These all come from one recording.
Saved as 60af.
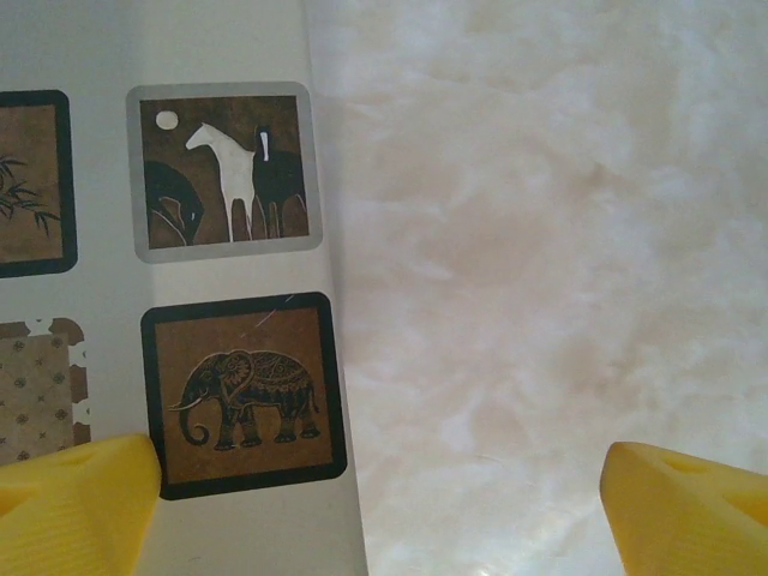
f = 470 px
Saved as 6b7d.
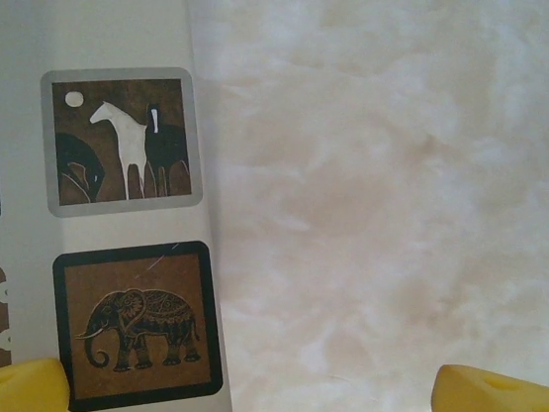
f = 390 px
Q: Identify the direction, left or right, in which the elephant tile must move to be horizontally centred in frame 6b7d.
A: Right
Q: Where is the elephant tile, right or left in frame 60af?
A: Left
